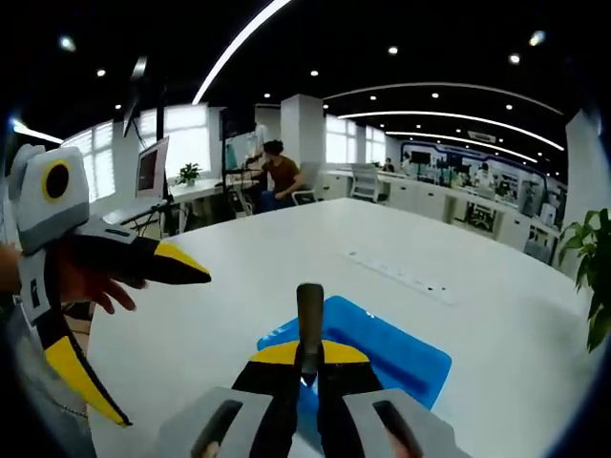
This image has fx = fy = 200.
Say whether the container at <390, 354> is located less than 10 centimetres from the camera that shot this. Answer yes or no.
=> No.
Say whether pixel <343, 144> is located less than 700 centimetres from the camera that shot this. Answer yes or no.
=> Yes.
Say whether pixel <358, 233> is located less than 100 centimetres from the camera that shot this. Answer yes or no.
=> Yes.
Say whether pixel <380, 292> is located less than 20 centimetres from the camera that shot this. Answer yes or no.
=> No.
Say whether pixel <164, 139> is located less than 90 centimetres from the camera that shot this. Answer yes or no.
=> Yes.
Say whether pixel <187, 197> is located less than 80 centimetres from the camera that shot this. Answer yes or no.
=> No.
